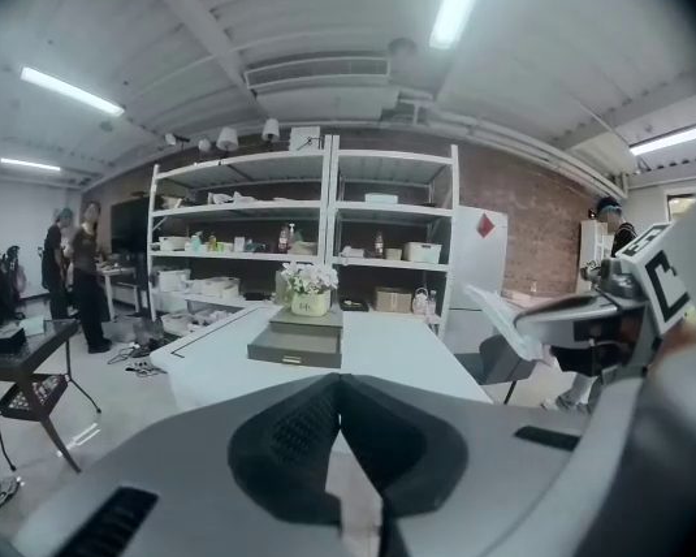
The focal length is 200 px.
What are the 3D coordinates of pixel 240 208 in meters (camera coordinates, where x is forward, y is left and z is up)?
(1.458, 0.897, 0.591)

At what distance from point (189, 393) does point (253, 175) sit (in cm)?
210.8

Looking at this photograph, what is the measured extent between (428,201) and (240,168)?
1939 millimetres

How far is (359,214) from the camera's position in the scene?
172.0 centimetres

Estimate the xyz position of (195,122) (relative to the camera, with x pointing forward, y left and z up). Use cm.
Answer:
(182.8, 204.7, 217.0)

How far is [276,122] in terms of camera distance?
1.44 m

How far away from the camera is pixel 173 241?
4.998 feet

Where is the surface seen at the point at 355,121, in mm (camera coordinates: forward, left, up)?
(1791, -108, 1684)

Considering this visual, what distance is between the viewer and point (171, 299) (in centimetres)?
218.4

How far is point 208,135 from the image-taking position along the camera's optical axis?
6.317 ft

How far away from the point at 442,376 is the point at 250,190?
246.2 cm

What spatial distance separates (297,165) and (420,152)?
4.553ft

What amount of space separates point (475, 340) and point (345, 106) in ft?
8.37

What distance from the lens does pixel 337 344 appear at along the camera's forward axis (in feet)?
1.77

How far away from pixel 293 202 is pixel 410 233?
4.129ft

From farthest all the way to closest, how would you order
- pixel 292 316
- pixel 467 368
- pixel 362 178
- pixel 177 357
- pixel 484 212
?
pixel 362 178 → pixel 484 212 → pixel 467 368 → pixel 292 316 → pixel 177 357

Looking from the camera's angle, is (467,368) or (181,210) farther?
(181,210)

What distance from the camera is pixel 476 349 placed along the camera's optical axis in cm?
157.0

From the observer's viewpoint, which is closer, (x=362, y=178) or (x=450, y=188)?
(x=450, y=188)

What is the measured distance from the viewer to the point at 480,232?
1451 mm

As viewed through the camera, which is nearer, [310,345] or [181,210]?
[310,345]

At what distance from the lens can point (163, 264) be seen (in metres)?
1.88

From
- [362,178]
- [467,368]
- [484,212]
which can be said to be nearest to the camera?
[467,368]
